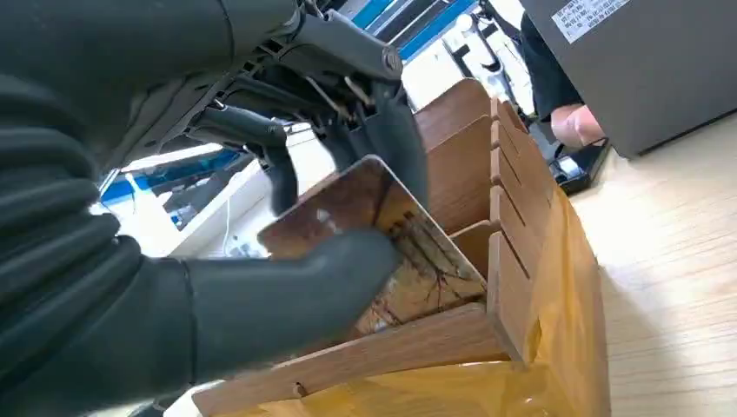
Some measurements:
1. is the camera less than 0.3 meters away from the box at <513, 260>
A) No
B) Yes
B) Yes
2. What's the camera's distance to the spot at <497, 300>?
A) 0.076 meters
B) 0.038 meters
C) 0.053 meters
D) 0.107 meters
D) 0.107 meters
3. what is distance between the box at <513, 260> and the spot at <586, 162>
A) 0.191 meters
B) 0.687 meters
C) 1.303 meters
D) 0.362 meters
D) 0.362 meters
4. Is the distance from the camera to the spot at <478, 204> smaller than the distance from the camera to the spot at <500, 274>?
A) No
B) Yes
A) No
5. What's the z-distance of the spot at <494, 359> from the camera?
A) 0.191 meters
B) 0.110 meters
B) 0.110 meters
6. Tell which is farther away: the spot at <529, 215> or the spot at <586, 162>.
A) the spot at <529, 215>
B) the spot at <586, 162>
B) the spot at <586, 162>
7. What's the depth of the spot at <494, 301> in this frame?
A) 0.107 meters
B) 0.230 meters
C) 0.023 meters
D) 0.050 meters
A) 0.107 meters
